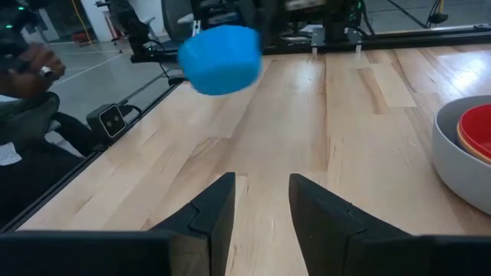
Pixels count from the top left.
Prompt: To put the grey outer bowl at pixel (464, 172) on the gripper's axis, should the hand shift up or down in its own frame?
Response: down

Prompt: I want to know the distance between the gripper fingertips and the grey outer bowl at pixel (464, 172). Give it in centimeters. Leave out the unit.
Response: 20.8

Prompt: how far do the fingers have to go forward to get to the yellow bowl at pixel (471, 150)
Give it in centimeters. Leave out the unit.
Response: 9.4

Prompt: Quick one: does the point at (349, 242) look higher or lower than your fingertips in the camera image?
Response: lower

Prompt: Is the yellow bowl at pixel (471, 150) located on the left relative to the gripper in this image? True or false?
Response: false

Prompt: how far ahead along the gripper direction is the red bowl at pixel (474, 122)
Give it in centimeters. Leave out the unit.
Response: 14.6

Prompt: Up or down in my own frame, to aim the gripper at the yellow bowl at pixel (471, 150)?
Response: down

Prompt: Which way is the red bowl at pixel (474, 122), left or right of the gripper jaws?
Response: right

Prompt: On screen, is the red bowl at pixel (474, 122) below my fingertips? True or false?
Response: false

